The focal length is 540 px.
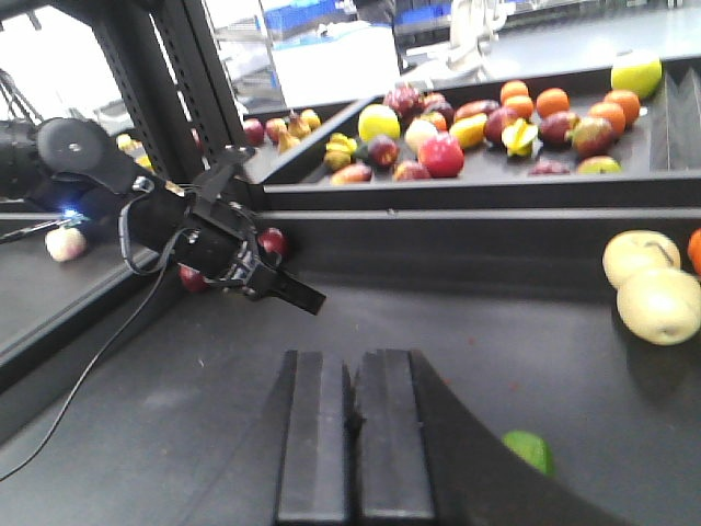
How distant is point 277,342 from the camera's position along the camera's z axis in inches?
30.16

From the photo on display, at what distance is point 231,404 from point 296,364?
60.2cm

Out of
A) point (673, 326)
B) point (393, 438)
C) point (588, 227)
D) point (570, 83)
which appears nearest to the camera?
point (393, 438)

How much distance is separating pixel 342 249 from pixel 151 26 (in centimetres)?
54.5

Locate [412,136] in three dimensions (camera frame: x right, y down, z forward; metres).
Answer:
(0.150, -0.254, 1.269)

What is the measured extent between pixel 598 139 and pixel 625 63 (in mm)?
369

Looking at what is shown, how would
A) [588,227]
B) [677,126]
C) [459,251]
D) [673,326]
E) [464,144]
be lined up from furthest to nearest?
1. [464,144]
2. [677,126]
3. [459,251]
4. [588,227]
5. [673,326]

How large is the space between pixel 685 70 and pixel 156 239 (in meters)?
1.31

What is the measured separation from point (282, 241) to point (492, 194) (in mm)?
374

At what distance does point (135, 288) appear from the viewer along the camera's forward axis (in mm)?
915

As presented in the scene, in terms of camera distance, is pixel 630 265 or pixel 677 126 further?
pixel 677 126

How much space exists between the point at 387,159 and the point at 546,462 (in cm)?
88.9

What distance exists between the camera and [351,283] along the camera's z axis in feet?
2.84

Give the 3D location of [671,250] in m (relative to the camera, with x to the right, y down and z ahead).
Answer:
(0.380, 0.007, 0.638)

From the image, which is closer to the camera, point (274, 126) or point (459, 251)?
point (459, 251)

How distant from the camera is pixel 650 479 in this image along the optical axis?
0.46 m

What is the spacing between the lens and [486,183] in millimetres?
906

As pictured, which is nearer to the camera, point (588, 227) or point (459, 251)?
point (588, 227)

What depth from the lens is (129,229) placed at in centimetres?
49.9

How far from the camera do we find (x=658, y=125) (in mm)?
1079

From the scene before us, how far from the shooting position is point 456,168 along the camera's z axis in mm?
1097

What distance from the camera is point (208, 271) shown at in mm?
590

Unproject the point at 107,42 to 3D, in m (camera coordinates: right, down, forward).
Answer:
(-0.429, -0.361, 0.972)
